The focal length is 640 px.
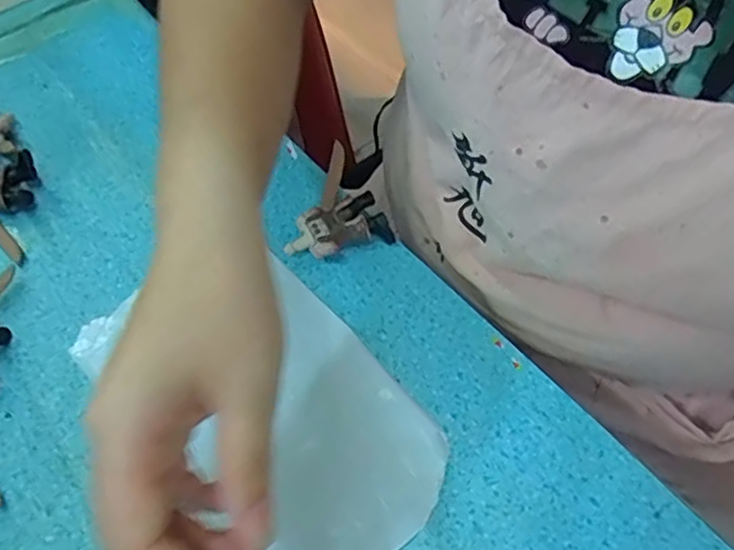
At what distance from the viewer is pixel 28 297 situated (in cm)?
36.5

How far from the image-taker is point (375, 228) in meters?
0.375

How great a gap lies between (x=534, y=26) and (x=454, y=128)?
0.054m

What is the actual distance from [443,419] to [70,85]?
0.360 m

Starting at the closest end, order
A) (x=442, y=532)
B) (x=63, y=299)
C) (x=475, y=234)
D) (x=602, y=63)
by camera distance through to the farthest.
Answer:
(x=602, y=63)
(x=442, y=532)
(x=475, y=234)
(x=63, y=299)

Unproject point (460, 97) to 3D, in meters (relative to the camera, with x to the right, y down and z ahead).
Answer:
(0.038, -0.072, 0.260)

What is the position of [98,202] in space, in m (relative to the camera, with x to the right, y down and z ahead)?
(-0.170, -0.046, 0.402)

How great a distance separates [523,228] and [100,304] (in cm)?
23.6

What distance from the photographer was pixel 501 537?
0.285 meters

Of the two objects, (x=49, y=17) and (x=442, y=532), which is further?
(x=49, y=17)

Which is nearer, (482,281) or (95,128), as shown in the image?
(482,281)

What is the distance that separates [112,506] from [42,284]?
0.710 ft

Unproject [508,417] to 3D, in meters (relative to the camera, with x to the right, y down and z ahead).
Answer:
(0.070, 0.070, 0.318)

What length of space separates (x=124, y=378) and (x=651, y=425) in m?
0.308

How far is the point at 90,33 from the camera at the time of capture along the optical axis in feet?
1.654

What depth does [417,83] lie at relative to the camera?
29.4cm

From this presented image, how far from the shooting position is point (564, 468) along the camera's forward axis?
11.92 inches

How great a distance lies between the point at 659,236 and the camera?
23.7cm

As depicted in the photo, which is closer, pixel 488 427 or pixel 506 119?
pixel 506 119

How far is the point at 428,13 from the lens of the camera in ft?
0.853

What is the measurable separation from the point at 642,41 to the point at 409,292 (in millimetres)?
176

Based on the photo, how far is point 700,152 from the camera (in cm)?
21.8

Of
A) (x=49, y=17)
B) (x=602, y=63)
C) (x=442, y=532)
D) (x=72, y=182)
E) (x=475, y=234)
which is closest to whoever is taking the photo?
(x=602, y=63)
